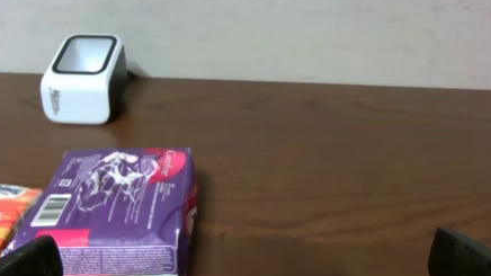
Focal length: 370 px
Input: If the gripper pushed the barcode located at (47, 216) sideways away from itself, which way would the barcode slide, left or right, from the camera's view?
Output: left
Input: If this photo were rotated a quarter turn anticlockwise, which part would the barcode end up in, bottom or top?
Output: bottom
